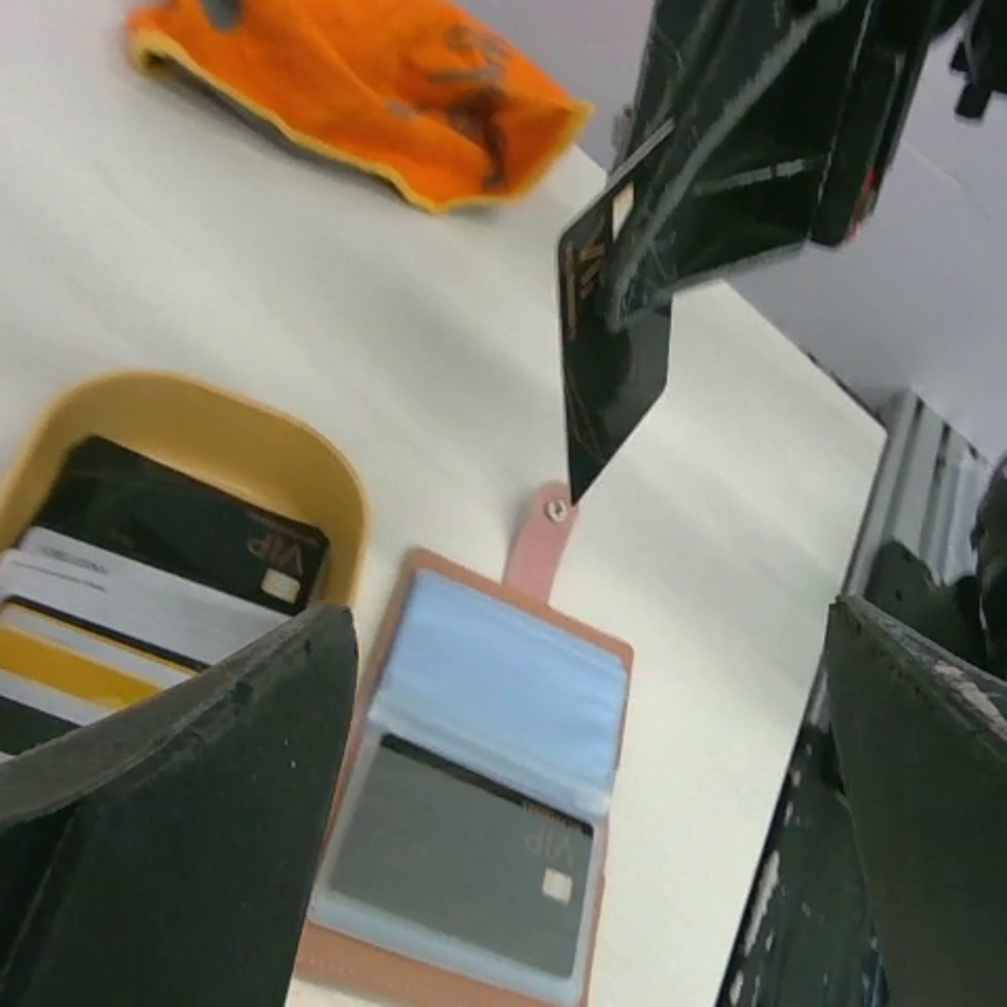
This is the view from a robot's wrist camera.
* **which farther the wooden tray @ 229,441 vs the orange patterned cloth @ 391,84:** The orange patterned cloth
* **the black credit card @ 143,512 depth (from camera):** 28.8 centimetres
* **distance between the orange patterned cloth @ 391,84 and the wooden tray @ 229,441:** 29.0 centimetres
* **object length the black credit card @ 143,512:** 8.5 centimetres
